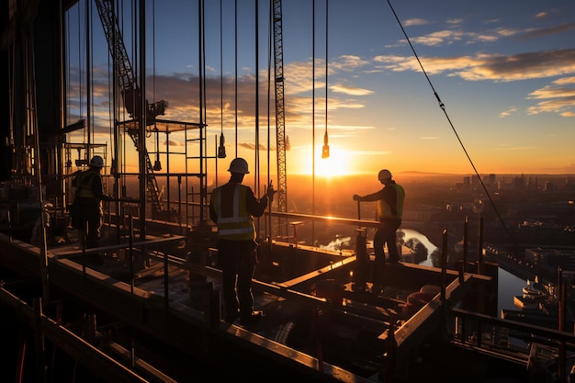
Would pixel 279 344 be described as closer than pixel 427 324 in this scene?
Yes

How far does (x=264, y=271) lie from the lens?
414 inches

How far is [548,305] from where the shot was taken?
59.6 m

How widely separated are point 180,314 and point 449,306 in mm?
4330

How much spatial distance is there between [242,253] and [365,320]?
2446mm

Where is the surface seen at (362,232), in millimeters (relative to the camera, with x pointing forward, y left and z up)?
(9742, -1900, -1049)

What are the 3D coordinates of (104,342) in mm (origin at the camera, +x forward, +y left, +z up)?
(6578, 3140, -2581)

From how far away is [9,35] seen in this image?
19.2m

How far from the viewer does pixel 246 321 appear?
576 cm

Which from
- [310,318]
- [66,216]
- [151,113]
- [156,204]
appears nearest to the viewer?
[310,318]

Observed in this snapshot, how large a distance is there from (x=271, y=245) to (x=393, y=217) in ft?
11.7

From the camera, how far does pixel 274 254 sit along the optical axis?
1116 centimetres

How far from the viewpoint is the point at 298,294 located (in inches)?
203

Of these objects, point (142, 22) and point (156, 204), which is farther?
point (156, 204)

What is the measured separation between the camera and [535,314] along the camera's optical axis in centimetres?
4962

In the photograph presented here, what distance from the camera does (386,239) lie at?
31.0 feet

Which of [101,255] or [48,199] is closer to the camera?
[101,255]

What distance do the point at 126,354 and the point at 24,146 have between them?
50.6ft

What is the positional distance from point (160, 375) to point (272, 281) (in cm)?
459

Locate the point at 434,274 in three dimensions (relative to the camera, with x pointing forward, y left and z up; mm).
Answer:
(8703, -3321, -1874)

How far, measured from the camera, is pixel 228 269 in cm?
578

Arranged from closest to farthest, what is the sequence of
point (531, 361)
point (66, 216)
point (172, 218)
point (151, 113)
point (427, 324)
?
1. point (531, 361)
2. point (427, 324)
3. point (66, 216)
4. point (172, 218)
5. point (151, 113)

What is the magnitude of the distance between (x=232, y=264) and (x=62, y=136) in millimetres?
15580
